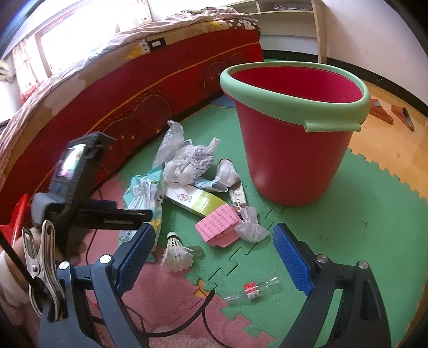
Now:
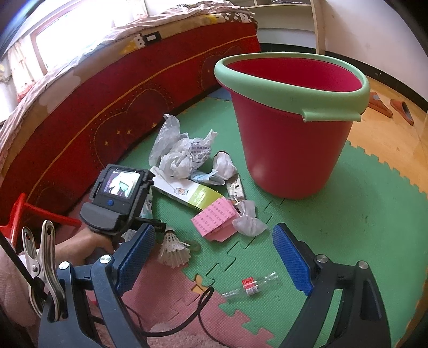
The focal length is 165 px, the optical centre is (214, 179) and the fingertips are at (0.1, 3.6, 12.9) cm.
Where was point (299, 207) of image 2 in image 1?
[299, 214]
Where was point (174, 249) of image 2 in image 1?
[177, 254]
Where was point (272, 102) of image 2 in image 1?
[275, 112]
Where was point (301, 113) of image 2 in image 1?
[303, 124]
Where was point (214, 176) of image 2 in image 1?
[217, 183]
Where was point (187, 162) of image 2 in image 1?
[190, 169]
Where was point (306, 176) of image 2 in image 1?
[307, 183]
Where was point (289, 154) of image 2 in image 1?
[291, 163]
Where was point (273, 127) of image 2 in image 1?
[276, 137]
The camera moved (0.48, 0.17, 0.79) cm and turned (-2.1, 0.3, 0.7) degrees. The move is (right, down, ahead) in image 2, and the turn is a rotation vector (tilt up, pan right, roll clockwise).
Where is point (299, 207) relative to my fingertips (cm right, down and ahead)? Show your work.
In image 1: (299, 214)
Lens distortion: too large to triangulate
Depth by eye ≈ 32.4 cm
Right of the camera ≈ 18.6 cm
Down from the camera ≈ 6.1 cm
Offset = (right, down, depth) − fingertips = (18.6, 6.1, 32.4) − (0.1, 3.6, 12.9) = (18.5, 2.5, 19.5) cm
Between the fingers? no
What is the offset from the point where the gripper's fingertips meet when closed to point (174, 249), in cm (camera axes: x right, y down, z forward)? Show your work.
In image 1: (177, 254)
Lens distortion: small
Corrected for the turn = (177, 254) rotated by (2.1, -0.3, -0.7) degrees = (178, 247)
Parallax in x = 178 − 174 = 4 px, too small to triangulate
Depth by eye ≈ 27.0 cm
Right of the camera ≈ -7.1 cm
Down from the camera ≈ 12.5 cm
Offset = (right, down, depth) − fingertips = (-7.1, 12.5, 27.0) − (0.1, 3.6, 12.9) = (-7.2, 8.9, 14.1) cm
Between the fingers? no
